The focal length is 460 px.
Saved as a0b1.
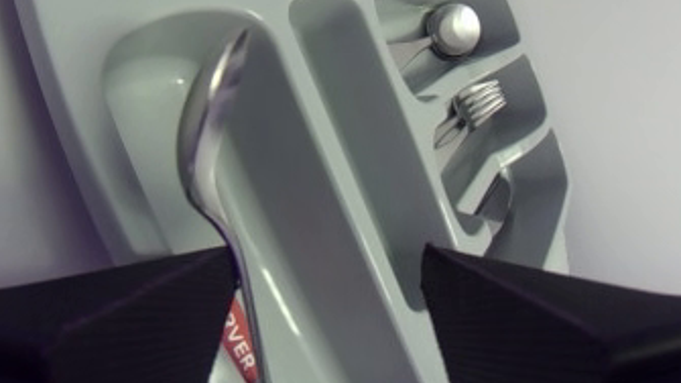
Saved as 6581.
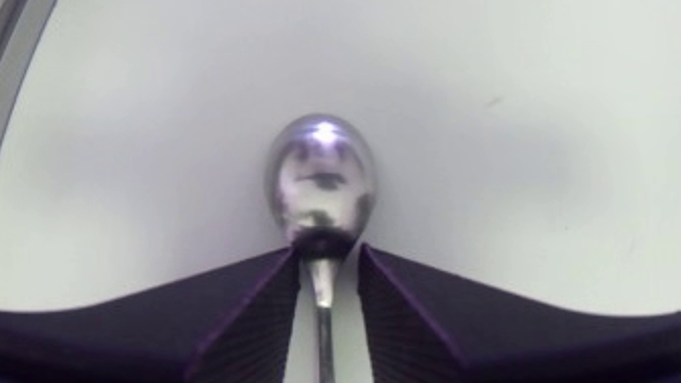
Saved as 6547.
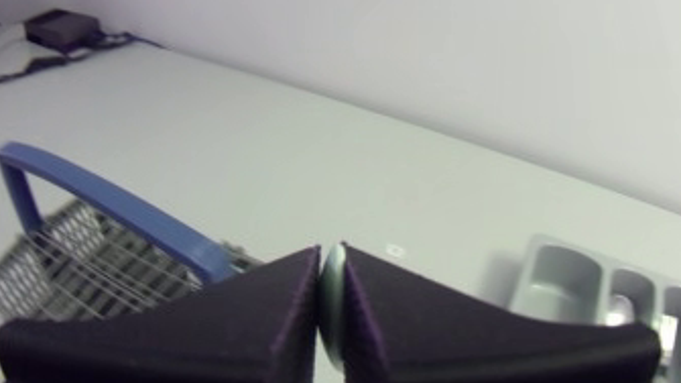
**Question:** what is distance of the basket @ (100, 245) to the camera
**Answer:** 0.325m.

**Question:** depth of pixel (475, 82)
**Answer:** 0.646m.

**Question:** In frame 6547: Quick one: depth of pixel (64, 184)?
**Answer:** 0.233m.

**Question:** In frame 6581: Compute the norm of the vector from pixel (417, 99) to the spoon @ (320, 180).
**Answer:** 0.041m.

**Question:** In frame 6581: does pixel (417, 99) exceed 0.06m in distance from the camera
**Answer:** Yes.

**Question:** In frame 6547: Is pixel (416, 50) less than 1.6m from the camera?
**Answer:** Yes.

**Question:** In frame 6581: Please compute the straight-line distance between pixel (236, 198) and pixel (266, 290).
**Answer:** 0.052m.

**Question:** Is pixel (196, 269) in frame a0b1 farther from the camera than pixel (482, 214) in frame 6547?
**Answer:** No.

